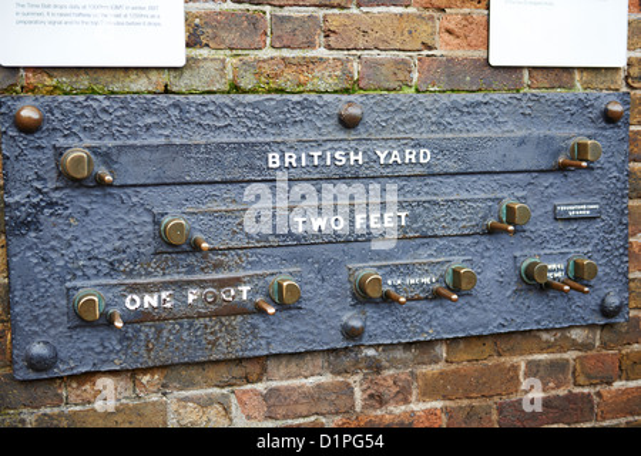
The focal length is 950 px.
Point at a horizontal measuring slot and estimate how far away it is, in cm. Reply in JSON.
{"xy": [321, 158], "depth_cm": 175.5}
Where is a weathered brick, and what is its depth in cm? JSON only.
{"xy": [94, 80], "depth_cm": 168.7}
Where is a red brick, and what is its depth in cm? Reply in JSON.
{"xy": [294, 74], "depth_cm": 177.5}
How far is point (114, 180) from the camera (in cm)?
166.5
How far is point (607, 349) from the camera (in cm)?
198.4
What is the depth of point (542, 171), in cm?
185.7
